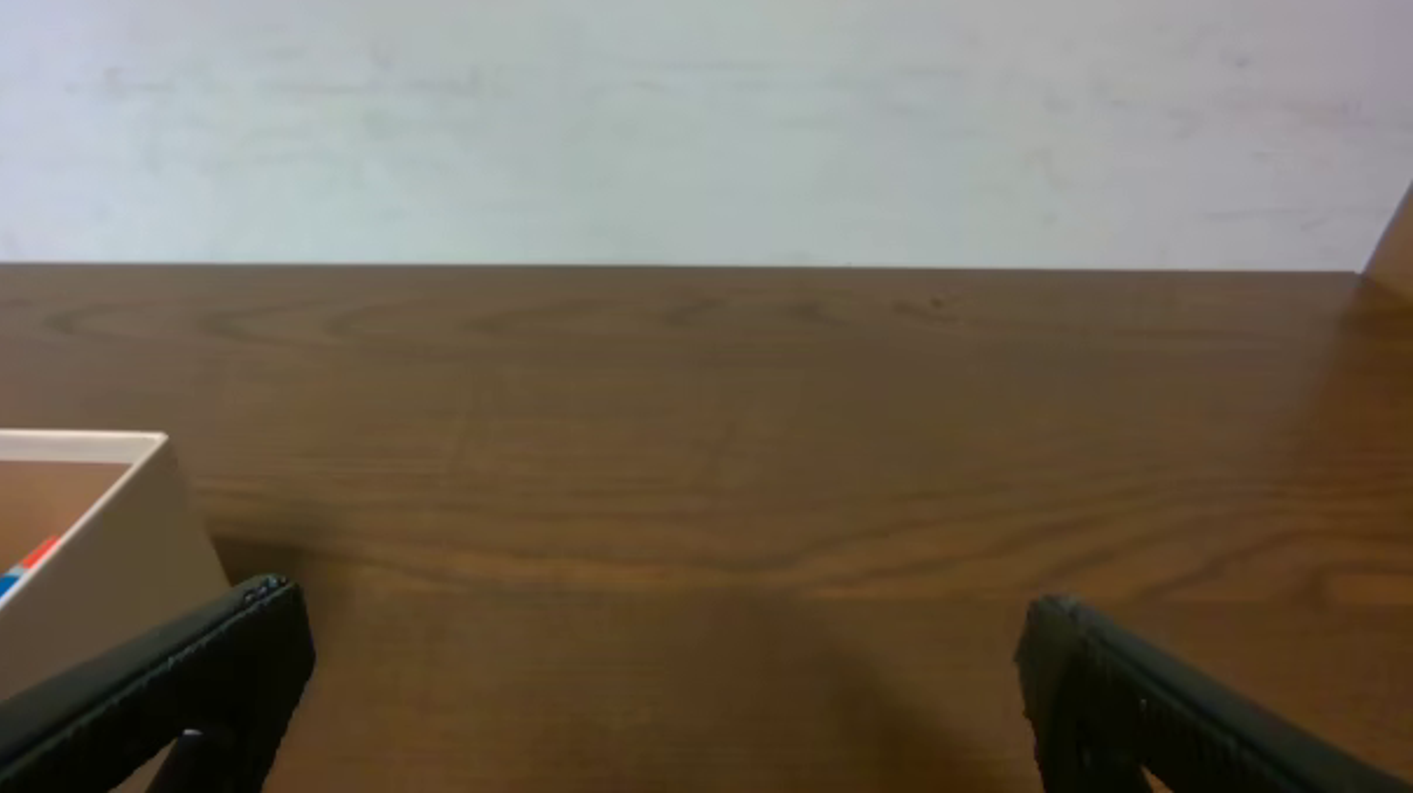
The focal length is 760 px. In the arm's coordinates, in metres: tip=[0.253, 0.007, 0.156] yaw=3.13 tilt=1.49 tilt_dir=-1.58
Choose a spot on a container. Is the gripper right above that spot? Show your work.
Container: at (106, 564)
Spot straight below the gripper: below the picture
Error right in the picture ~ -0.162 m
Error up in the picture ~ 0.093 m
Picture right, in the arm's axes = (cos(yaw), sin(yaw)) = (cos(3.13), sin(3.13)) = (-1.000, 0.012)
Picture up, in the arm's axes = (-sin(yaw), cos(yaw)) = (-0.012, -1.000)
Move = error right * picture right + error up * picture up = -0.162 * (-1.000, 0.012) + 0.093 * (-0.012, -1.000) = (0.161, -0.095) m
Goal = tip + move = (0.253, 0.007) + (0.161, -0.095) = (0.414, -0.088) m
Distance to move = sqrt(0.161**2 + (-0.095)**2) = 0.187 m
Lined up (within 0.02 m)? 0.187 >= 0.02, so no
